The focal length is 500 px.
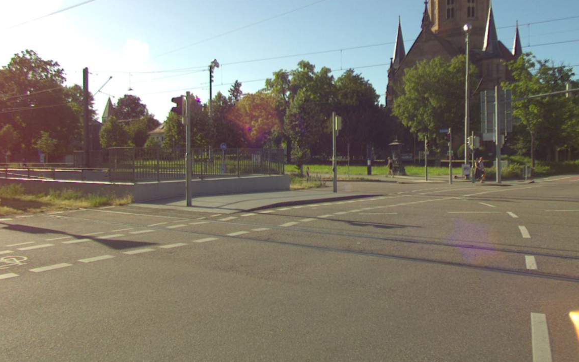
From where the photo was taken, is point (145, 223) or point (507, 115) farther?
point (507, 115)

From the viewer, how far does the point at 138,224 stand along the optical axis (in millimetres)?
11472

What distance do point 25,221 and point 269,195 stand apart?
7.70 m

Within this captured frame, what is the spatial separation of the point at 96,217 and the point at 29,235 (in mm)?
2885

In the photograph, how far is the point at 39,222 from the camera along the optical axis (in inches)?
483

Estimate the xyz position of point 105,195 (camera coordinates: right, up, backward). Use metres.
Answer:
(-6.17, -0.46, -17.11)

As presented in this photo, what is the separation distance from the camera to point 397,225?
1036 cm

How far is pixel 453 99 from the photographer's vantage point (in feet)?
214

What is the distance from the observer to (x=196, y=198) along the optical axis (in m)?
16.5

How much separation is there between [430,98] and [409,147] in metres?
12.0

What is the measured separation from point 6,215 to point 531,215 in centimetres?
1335

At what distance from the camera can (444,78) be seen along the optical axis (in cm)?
6474

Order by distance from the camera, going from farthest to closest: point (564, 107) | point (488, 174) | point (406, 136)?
point (406, 136)
point (564, 107)
point (488, 174)

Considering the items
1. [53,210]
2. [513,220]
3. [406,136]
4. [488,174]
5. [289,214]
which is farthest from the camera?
[406,136]

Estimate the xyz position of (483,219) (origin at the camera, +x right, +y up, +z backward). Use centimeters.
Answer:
(425, -82, -1108)

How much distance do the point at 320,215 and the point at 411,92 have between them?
2404 inches

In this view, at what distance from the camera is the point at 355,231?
9.91 meters

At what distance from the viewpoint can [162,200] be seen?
16407 millimetres

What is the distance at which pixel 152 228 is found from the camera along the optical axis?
10.8m

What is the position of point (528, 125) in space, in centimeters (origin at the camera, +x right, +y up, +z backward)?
(2837, 639, -5928)

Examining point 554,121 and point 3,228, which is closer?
point 3,228

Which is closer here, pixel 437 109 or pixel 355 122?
pixel 437 109

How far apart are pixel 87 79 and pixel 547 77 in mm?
42841
